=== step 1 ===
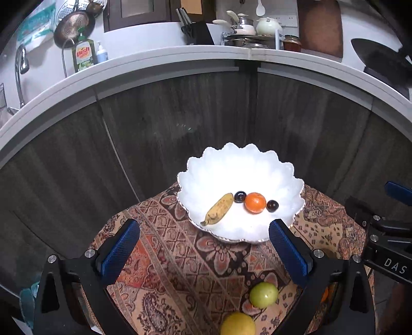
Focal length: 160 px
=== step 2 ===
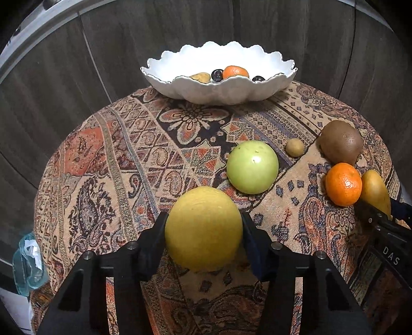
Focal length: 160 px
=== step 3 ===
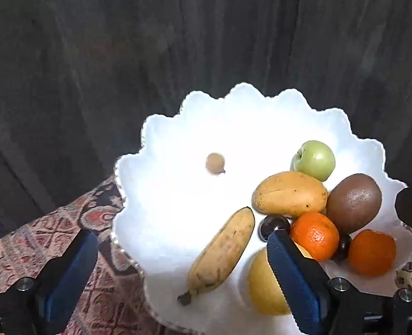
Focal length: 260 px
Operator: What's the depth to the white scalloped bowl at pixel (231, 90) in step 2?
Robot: Approx. 171mm.
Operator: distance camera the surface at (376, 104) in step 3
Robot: Approx. 303mm.
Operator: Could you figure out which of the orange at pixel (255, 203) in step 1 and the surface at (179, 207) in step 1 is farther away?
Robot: The surface at (179, 207) in step 1.
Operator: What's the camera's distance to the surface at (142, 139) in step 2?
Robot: Approx. 205mm.
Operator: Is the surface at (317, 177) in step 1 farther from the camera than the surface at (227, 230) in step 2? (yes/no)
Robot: Yes.
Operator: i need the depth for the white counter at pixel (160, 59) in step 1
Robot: Approx. 259mm.
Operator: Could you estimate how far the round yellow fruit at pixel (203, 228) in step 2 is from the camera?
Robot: Approx. 87mm.
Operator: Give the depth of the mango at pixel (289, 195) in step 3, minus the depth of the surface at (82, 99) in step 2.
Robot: -51mm.
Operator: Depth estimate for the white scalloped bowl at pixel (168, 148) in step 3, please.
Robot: Approx. 253mm.
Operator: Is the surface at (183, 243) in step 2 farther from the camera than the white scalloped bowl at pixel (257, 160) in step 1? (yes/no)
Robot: No.
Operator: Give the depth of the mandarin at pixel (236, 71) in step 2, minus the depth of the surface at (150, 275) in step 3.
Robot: 57mm.
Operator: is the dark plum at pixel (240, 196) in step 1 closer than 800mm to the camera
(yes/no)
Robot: Yes.
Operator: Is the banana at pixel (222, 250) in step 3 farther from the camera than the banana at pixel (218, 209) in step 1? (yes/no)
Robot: No.
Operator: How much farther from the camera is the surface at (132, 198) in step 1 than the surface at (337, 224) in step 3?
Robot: 214mm.
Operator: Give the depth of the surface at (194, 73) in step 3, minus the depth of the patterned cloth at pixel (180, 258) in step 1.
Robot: 64mm.
